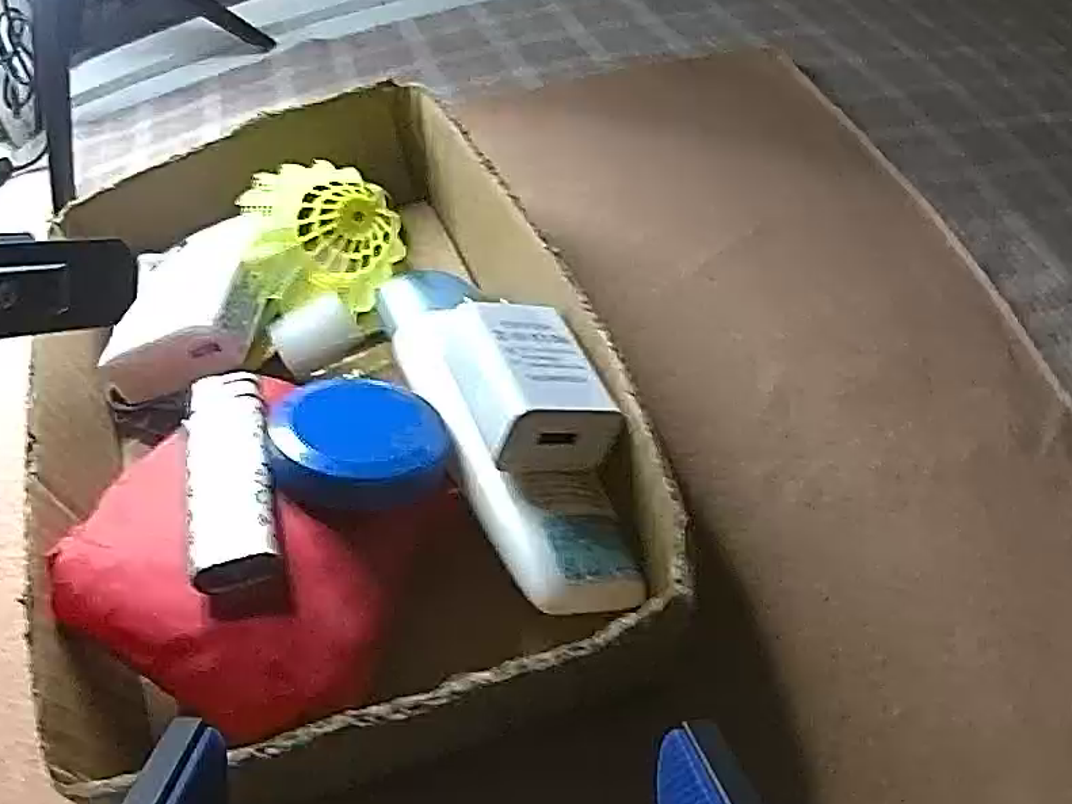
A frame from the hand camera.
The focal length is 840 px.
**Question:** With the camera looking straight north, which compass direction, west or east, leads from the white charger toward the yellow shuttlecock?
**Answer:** West

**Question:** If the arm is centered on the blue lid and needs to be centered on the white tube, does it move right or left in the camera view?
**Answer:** Right

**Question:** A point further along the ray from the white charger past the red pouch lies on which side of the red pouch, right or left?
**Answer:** Left

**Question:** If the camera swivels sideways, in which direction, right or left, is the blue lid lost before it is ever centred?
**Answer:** Right

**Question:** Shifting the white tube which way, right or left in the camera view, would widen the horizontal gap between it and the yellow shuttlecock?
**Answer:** Right

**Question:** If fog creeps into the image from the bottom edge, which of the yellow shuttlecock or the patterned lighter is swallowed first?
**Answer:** The patterned lighter

